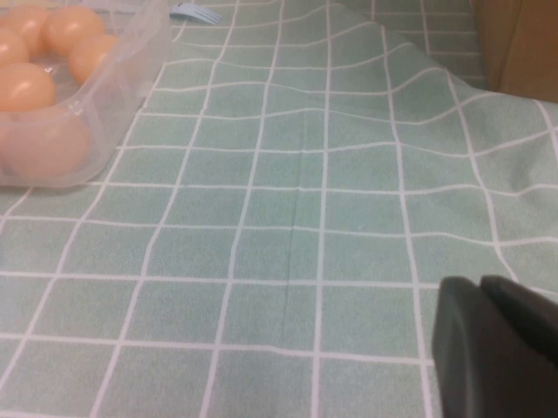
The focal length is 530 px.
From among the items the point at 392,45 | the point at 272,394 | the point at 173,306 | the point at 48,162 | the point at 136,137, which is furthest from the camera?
the point at 392,45

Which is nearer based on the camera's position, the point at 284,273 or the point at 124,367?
the point at 124,367

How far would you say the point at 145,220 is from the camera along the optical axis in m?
0.31

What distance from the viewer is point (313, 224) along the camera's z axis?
299 mm

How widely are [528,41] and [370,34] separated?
136 mm

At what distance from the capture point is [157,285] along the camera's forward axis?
0.28m

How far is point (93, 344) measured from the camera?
9.91 inches

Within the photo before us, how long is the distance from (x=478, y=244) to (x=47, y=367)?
221 millimetres

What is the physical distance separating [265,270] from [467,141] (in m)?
0.16

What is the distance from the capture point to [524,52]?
353 mm

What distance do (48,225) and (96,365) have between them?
0.357 feet

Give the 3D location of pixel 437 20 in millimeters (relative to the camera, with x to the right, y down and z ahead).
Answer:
(152, -179, 488)

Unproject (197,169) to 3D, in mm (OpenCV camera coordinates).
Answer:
(-49, -30, 346)

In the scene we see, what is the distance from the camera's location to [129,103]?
384 millimetres

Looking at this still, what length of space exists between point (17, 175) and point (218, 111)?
0.14 meters

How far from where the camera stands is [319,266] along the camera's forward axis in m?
0.28

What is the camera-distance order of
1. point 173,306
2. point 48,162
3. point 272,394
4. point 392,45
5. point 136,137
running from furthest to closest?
point 392,45
point 136,137
point 48,162
point 173,306
point 272,394

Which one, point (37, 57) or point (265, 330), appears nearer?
point (265, 330)

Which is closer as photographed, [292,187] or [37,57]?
[292,187]

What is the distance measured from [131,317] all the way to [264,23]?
12.98 inches

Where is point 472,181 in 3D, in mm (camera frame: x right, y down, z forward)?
(119, -20, 314)

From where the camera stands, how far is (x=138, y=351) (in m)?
0.25

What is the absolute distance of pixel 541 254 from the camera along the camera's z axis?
269 millimetres
